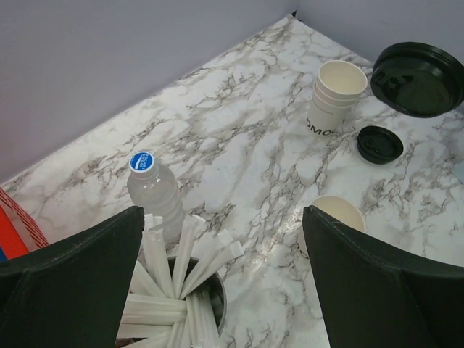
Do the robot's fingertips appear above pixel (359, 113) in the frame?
no
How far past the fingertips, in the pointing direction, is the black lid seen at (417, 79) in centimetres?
15.6
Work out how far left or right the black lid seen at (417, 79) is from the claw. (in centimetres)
17.7 right
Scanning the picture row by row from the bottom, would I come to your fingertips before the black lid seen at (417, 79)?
yes
